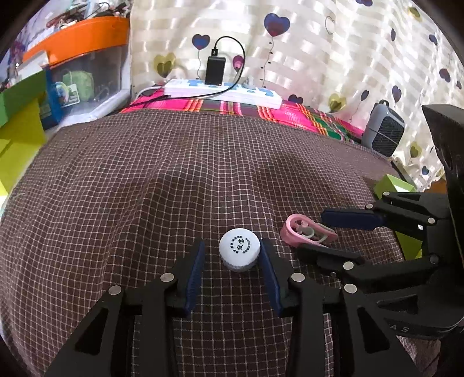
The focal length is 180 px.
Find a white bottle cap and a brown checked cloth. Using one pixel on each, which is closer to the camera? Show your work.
White bottle cap: pixel (239, 253), depth: about 11.2 cm
Brown checked cloth: pixel (174, 179), depth: about 15.9 cm
Depths: 11.2 < 15.9
Answer: white bottle cap
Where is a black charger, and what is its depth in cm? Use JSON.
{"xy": [215, 70], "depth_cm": 30.3}
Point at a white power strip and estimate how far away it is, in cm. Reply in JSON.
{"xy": [242, 96], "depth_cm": 33.2}
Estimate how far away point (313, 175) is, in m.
0.206
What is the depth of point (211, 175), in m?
0.174
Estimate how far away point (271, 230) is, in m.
0.142
